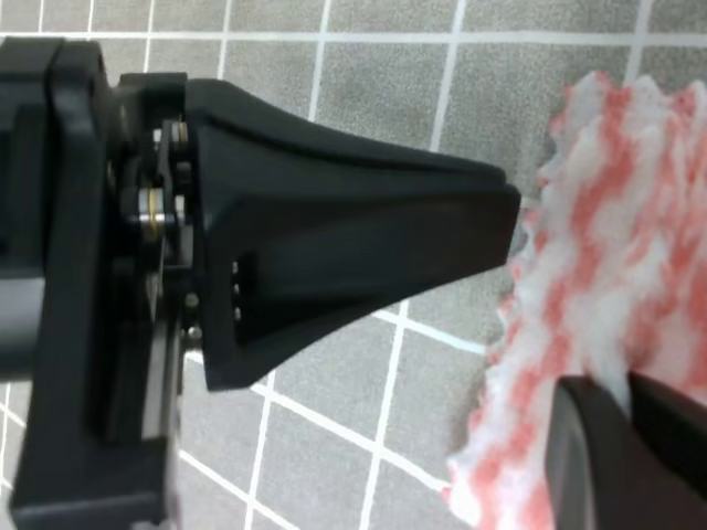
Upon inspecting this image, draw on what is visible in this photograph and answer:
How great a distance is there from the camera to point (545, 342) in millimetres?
162

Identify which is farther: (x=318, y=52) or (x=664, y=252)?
(x=318, y=52)

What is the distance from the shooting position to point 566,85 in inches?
6.50

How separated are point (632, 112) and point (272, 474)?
160 millimetres

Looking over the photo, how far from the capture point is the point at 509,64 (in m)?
0.174

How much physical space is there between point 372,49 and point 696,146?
0.325 ft

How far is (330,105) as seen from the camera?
21.5 centimetres

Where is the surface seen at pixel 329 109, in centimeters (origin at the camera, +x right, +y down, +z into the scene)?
(-0.4, -5.6, 21.5)

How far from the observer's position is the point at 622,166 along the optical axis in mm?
149

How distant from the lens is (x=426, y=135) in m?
0.191

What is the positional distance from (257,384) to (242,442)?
0.023 m

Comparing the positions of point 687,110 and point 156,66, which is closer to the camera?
point 687,110

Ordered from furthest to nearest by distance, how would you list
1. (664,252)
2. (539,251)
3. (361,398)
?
(361,398), (539,251), (664,252)

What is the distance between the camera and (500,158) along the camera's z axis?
0.577 feet

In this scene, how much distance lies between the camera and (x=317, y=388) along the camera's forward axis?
0.220 meters

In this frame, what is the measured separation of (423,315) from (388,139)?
5.3 centimetres

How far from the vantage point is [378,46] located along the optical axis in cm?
20.2

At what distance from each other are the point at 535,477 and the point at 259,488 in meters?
0.113

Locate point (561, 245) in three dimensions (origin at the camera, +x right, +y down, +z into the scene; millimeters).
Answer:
(52, -9, 160)

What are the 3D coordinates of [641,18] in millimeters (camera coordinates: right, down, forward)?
(68, -60, 153)

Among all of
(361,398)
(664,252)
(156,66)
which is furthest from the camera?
(156,66)

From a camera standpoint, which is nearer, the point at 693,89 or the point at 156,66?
the point at 693,89

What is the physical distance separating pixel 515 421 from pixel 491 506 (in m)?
0.022
